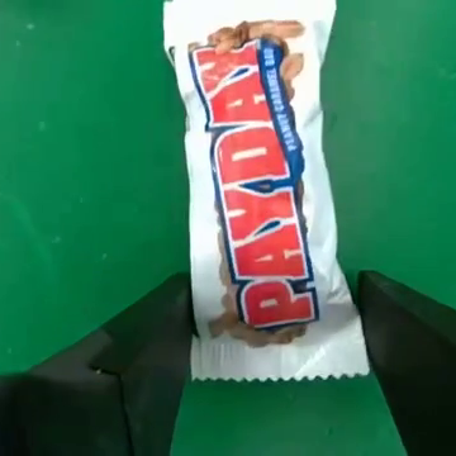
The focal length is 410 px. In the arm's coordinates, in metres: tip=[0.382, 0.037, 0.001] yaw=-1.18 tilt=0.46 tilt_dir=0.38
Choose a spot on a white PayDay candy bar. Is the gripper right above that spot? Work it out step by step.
White PayDay candy bar: pixel (278, 322)
Where the gripper would land: (273, 296)
Gap right in the image ≈ 0.000 m
Gap up in the image ≈ -0.004 m
Image right, in the arm's axes = (cos(yaw), sin(yaw)) = (cos(-1.18), sin(-1.18)) = (0.381, -0.925)
Image up, in the arm's axes = (-sin(yaw), cos(yaw)) = (0.925, 0.381)
Move = gap right * image right + gap up * image up = 0.000 * (0.381, -0.925) + (-0.004) * (0.925, 0.381) = (-0.004, -0.002) m
Goal = tip + move = (0.382, 0.037) + (-0.004, -0.002) = (0.378, 0.035) m
Length of the move = sqrt((-0.004)^2 + (-0.002)^2) = 0.004 m
Lined up (within 0.02 m)? 0.004 < 0.02, so yes
